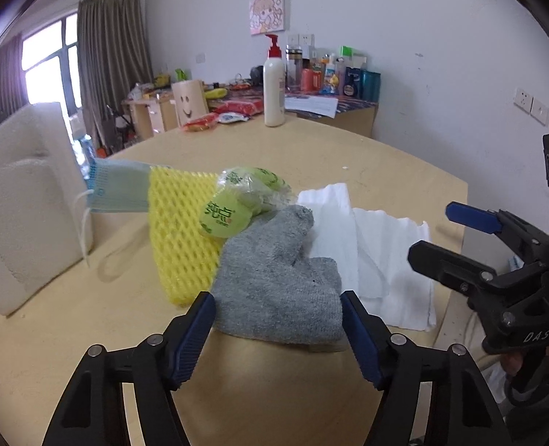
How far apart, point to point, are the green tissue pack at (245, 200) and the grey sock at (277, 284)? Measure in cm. 5.8 centimeters
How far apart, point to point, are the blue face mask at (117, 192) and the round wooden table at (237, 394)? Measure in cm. 16.2 centimeters
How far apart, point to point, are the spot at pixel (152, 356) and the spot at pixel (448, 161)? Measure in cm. 108.7 centimeters
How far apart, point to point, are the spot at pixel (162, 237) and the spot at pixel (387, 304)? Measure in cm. 15.9 centimeters
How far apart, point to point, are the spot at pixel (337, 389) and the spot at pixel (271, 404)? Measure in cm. 3.6 centimeters
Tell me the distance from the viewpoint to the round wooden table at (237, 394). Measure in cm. 9.3 centimeters
